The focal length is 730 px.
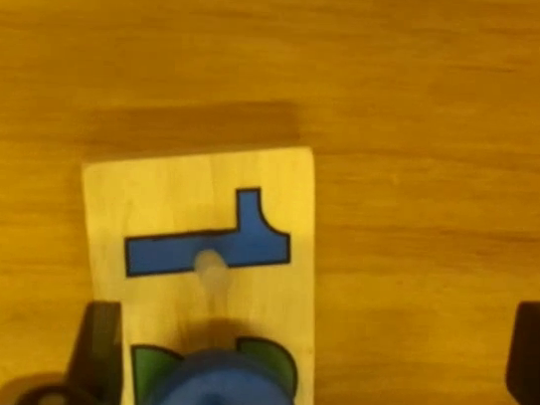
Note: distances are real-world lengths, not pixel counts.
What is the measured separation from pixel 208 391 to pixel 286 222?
44 mm

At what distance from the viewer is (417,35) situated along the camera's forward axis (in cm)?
18.2

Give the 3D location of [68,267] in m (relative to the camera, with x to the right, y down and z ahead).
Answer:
(-0.050, 0.016, 0.175)

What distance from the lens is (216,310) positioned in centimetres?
17.8

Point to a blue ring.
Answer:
(254, 402)

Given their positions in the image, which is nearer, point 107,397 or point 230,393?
point 107,397

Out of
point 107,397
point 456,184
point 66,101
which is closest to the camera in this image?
point 107,397

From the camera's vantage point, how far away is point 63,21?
0.162 m

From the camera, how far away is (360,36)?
7.03 inches

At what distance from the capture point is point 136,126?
6.73 inches

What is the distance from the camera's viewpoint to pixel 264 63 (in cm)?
17.5

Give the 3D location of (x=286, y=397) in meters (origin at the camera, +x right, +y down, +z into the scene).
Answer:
(0.004, 0.047, 0.175)

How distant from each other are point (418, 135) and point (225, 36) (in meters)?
0.055

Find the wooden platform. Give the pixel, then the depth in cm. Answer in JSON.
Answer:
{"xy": [200, 172], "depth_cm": 17.0}

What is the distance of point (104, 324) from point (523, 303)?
90mm

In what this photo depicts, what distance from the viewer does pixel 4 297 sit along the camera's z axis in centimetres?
17.3

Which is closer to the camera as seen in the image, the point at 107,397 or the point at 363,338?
the point at 107,397

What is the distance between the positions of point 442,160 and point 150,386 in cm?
9.3

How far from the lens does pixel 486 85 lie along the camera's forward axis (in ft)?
0.621
